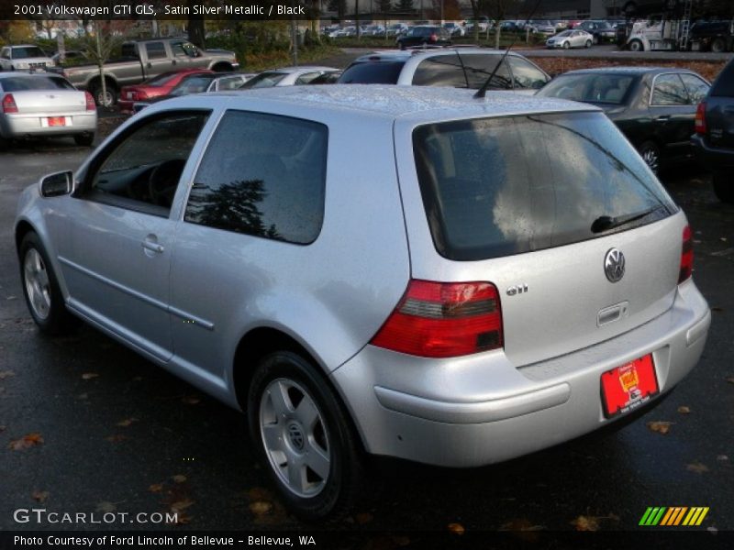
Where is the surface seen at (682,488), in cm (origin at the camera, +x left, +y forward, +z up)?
(-137, 346, -93)

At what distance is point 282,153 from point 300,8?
1400 inches

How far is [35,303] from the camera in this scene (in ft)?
18.1

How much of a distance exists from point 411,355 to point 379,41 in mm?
59552

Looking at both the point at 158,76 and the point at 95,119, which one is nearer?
the point at 95,119

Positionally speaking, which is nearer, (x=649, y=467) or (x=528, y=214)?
(x=528, y=214)

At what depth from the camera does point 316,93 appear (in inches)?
144

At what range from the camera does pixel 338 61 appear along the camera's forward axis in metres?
38.1

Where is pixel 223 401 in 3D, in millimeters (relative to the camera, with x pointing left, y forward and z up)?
(658, 3654, -578)

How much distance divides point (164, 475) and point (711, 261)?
5380 millimetres

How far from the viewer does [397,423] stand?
274 cm

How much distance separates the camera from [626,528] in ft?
10.5

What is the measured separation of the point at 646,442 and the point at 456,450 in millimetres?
1597

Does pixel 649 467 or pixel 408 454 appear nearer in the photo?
pixel 408 454

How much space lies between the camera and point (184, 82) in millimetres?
17859

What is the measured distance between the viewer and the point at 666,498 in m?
3.38

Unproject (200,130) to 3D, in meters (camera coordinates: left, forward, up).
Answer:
(0.79, 3.77, 0.68)

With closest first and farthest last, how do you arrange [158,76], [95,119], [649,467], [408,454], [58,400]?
[408,454], [649,467], [58,400], [95,119], [158,76]

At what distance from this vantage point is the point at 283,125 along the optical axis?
3.38 meters

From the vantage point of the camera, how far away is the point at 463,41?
51.8m

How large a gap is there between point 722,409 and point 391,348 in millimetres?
2366

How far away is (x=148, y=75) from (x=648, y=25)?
2603cm

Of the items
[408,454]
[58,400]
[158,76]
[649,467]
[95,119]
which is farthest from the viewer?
[158,76]
